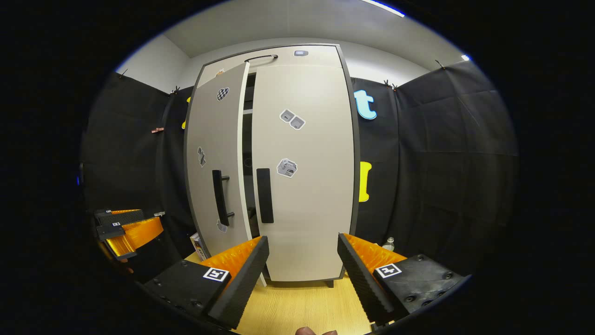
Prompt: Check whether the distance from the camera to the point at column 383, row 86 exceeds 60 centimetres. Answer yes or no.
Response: Yes

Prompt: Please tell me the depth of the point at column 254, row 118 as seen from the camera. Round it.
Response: 36 centimetres

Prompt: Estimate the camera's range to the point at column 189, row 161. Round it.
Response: 38 centimetres

